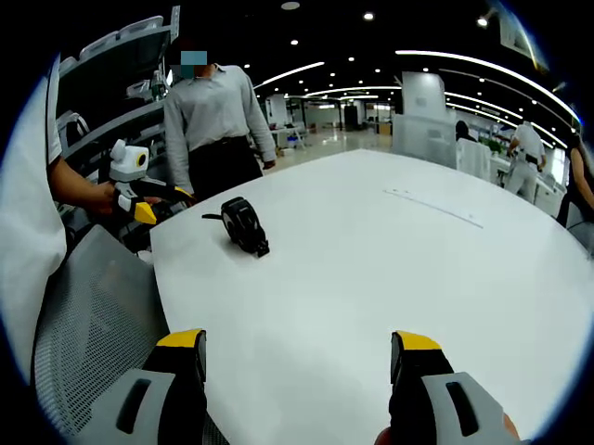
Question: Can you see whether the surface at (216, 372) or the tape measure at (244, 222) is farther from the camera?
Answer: tape measure at (244, 222)

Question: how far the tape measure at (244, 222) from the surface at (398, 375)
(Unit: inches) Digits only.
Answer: 12

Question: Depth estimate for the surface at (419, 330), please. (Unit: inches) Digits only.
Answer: 7

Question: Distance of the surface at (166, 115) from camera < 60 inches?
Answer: yep

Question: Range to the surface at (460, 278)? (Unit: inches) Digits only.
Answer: 8

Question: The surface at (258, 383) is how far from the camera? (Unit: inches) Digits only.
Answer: 6

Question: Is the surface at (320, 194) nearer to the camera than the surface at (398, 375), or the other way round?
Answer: surface at (398, 375)

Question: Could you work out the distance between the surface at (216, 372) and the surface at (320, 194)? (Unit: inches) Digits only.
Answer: 17

